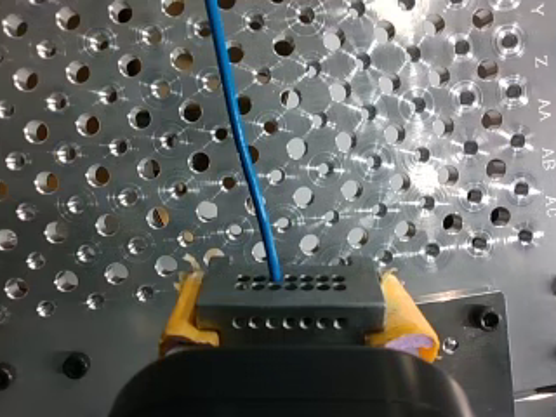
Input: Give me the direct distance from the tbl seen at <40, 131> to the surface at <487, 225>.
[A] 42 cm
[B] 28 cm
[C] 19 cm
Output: [C] 19 cm
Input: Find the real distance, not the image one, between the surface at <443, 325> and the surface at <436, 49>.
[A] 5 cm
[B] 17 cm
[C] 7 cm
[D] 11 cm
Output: [D] 11 cm
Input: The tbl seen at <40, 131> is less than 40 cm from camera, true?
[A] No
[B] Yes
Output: [B] Yes
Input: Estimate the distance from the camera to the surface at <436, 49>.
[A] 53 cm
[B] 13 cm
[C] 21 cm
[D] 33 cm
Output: [C] 21 cm
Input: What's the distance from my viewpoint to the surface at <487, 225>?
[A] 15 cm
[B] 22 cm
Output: [B] 22 cm
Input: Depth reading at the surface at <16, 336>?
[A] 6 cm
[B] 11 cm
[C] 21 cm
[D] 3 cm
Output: [C] 21 cm
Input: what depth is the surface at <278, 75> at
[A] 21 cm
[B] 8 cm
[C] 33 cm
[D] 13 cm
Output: [A] 21 cm
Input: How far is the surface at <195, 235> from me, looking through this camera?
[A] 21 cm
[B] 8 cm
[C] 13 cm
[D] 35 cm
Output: [A] 21 cm
